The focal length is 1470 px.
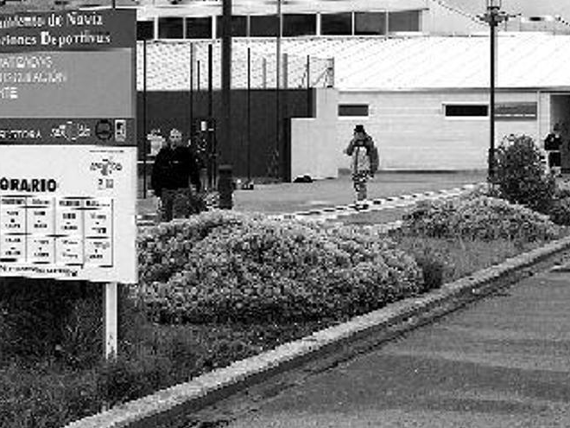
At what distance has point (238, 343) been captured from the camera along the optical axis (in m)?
11.0

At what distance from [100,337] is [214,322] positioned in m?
2.71

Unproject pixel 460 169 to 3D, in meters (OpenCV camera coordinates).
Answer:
(7.52, -1.92, 62.68)

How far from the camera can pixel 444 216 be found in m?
23.1

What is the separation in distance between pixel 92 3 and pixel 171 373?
3880 millimetres

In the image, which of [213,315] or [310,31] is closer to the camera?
[213,315]

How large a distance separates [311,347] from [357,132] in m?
21.9

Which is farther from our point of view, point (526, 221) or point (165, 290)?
point (526, 221)

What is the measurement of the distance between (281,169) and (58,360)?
123ft

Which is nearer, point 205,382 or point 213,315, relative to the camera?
point 205,382

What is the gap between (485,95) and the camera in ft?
202

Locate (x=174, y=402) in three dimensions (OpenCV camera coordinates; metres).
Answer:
(-0.66, 1.11, 8.66)

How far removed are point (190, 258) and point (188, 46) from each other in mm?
34254

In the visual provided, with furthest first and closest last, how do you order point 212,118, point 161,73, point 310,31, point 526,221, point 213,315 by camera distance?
point 310,31 → point 161,73 → point 212,118 → point 526,221 → point 213,315

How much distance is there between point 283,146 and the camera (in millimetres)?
46659

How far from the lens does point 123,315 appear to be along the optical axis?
1006 centimetres

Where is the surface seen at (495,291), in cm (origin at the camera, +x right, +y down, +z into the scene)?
(233, 86, 1621)

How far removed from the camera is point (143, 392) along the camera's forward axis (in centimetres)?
884

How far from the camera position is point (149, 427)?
8289 mm

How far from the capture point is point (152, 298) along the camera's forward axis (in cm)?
1229

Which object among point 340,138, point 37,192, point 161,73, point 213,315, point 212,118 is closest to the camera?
point 37,192

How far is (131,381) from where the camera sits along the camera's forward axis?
28.9 ft

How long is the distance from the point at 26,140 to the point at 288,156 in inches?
1478
